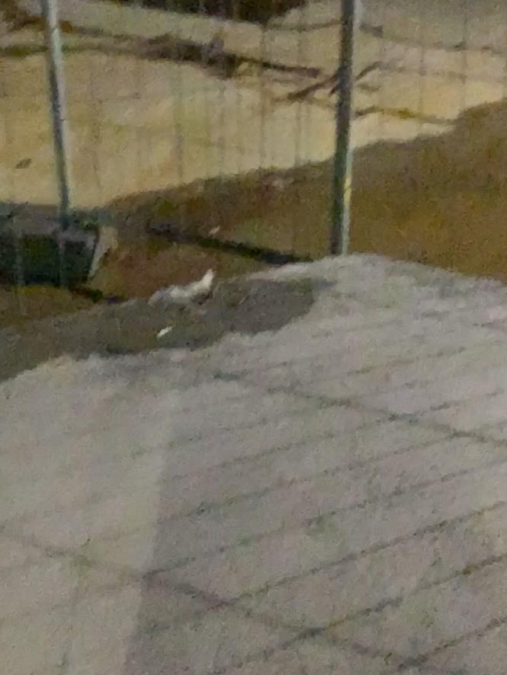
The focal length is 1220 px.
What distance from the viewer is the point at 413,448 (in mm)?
2427

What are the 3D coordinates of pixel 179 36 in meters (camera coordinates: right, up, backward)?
(-0.19, 0.79, -3.13)

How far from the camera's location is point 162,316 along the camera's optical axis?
297 centimetres

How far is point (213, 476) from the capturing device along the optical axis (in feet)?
7.82

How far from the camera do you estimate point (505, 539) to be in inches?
85.1

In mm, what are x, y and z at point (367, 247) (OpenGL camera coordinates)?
(374, 293, -3972)

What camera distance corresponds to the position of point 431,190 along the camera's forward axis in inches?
167

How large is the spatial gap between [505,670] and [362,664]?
8.4 inches

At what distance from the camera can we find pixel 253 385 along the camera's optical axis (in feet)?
8.78

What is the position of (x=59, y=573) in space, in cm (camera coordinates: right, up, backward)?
(-34, -41, -216)

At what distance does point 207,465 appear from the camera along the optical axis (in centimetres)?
242

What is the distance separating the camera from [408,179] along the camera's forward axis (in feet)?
14.1

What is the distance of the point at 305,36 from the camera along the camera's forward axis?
3.07 metres
